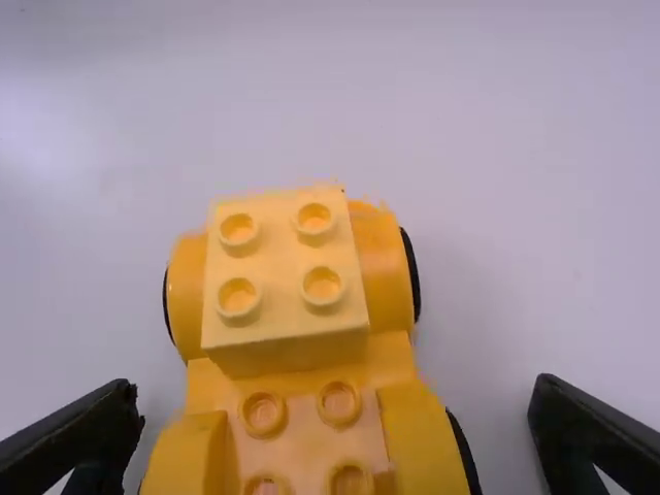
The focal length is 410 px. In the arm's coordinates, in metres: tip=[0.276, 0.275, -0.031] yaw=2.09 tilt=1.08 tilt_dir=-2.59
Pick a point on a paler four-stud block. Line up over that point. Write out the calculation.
Paler four-stud block: at (284, 268)
Where the gripper would land: (334, 400)
Gap right in the image ≈ -0.009 m
Gap up in the image ≈ 0.019 m
Image right, in the arm's axes = (cos(yaw), sin(yaw)) = (cos(2.09), sin(2.09)) = (-0.496, 0.868)
Image up, in the arm's axes = (-sin(yaw), cos(yaw)) = (-0.868, -0.496)
Move = gap right * image right + gap up * image up = -0.009 * (-0.496, 0.868) + 0.019 * (-0.868, -0.496) = (-0.012, -0.017) m
Target = tip + move = (0.276, 0.275) + (-0.012, -0.017) = (0.264, 0.258) m
Distance to move = sqrt((-0.012)^2 + (-0.017)^2) = 0.021 m
Lined up to begin with (within 0.02 m)? 0.021 >= 0.02, so no
